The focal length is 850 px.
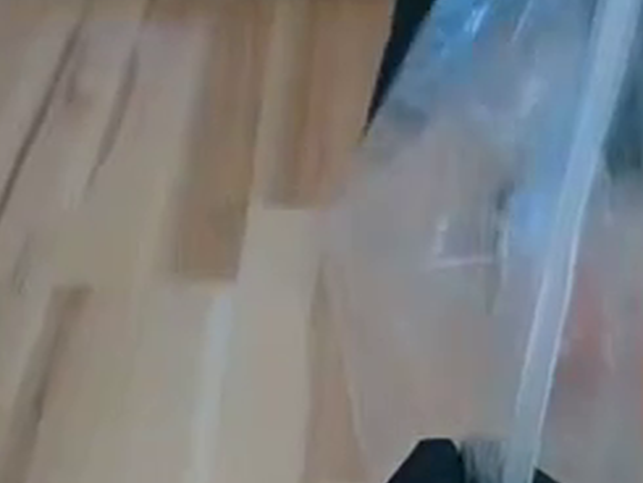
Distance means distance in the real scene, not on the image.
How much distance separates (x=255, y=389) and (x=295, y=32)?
285mm

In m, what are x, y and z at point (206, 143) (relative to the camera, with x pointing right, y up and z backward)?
(-0.064, 0.054, -0.488)

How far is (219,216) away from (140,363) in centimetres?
9.9

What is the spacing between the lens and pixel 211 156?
48.0cm

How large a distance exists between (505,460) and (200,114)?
1.446 ft

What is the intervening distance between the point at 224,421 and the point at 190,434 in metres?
0.015

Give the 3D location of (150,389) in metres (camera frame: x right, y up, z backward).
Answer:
(-0.074, -0.065, -0.367)

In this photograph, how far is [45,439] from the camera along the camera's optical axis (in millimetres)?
350

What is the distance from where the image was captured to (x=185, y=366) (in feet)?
1.234

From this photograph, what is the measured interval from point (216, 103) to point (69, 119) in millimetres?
85

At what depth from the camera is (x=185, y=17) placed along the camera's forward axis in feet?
1.918

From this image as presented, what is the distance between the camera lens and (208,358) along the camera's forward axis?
379mm

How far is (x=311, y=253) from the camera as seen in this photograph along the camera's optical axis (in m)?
0.424

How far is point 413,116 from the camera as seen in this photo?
0.243m

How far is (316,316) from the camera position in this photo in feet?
1.294

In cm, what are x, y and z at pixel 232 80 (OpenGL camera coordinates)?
(-5.4, 9.7, -53.2)

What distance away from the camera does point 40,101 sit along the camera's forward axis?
0.520 meters
